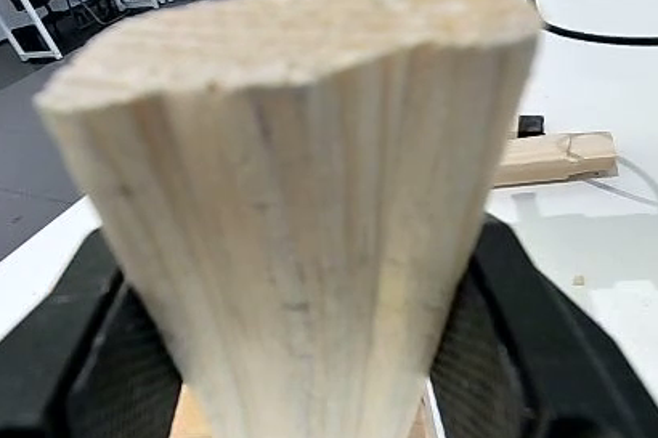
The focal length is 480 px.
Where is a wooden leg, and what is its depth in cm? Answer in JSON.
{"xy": [307, 273], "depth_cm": 6.1}
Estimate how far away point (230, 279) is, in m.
0.062
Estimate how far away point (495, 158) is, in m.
0.058
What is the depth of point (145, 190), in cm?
5.5
